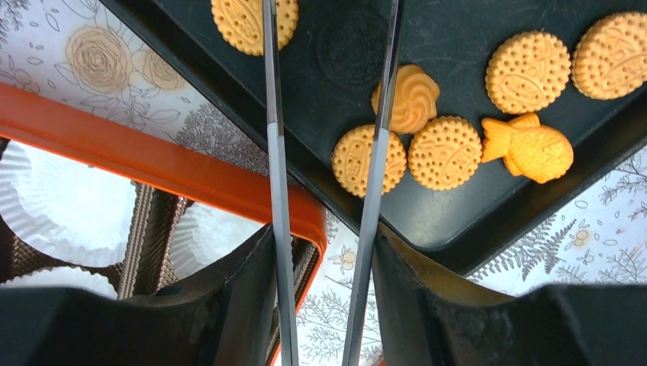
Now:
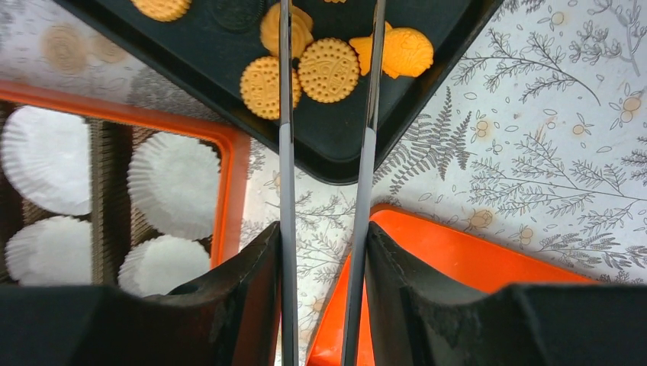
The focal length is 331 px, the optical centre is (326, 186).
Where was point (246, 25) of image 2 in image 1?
[362, 85]
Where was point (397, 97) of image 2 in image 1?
[507, 192]
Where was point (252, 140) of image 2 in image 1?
[326, 214]
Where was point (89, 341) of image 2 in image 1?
on the gripper
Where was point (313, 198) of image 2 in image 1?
hidden
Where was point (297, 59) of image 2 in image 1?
[412, 135]
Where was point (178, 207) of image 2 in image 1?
hidden
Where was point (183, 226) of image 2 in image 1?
hidden
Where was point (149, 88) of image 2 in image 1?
[210, 129]
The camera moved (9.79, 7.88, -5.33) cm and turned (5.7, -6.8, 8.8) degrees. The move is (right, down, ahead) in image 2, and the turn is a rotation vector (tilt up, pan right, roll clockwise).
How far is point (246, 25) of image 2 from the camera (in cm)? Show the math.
Same point in image 1: (362, 85)
Lens distortion: small
Without the rotation = (362, 85) rotated by (-5.7, 6.8, -8.8) degrees = (387, 111)
Parallax in x = 387 - 246 = 141 px
Pixels from centre = 387 - 326 = 61 px
Depth = (focal length · move right - pixels from centre · move ahead) / parallax = (331 · 9.79 - 61 · (-5.33)) / 141 = (3240.49 - (-325.13)) / 141 = 3565.62 / 141 = 25.3 cm
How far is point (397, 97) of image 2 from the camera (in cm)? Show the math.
Same point in image 1: (507, 192)
Lens distortion: small
Without the rotation = (507, 192) rotated by (-5.7, 6.8, -8.8) degrees = (564, 193)
Parallax in x = 564 - 397 = 167 px
Pixels from centre = 564 - 326 = 238 px
Depth = (focal length · move right - pixels from centre · move ahead) / parallax = (331 · 9.79 - 238 · (-5.33)) / 167 = (3240.49 - (-1268.54)) / 167 = 4509.03 / 167 = 27.0 cm
